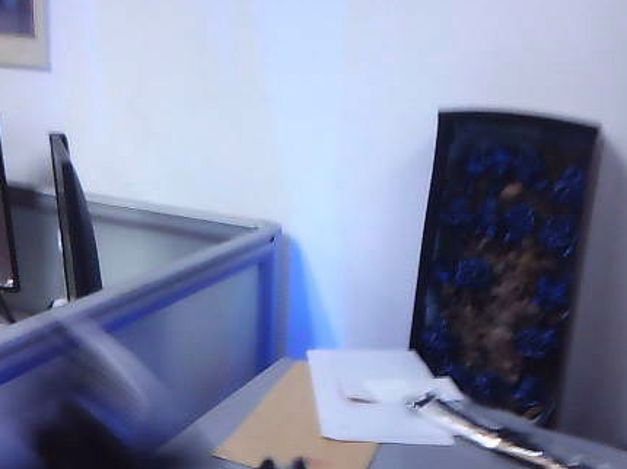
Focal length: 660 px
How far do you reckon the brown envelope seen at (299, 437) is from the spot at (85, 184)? 0.861 m
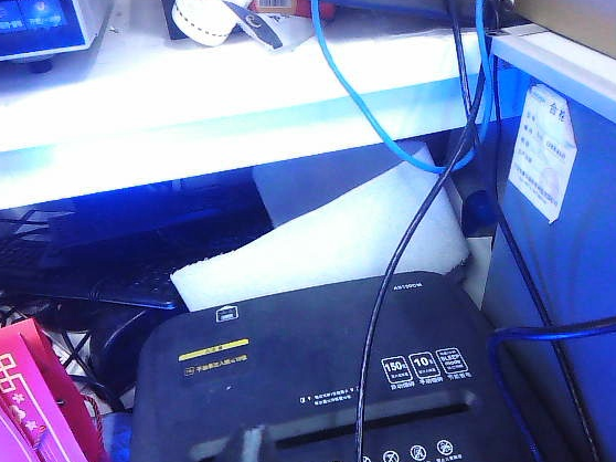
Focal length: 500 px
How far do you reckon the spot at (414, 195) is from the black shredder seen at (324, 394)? 0.243 m
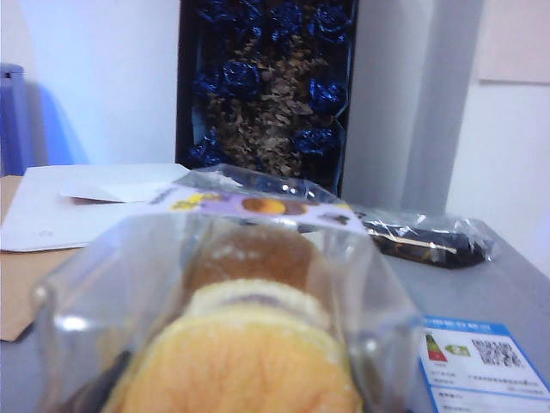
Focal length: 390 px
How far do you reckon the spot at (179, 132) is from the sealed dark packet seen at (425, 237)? 0.347 m
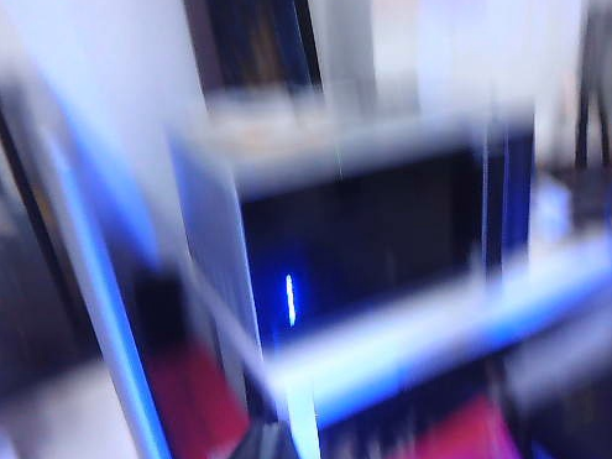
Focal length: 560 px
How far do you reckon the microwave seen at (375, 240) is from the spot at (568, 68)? 0.927 m
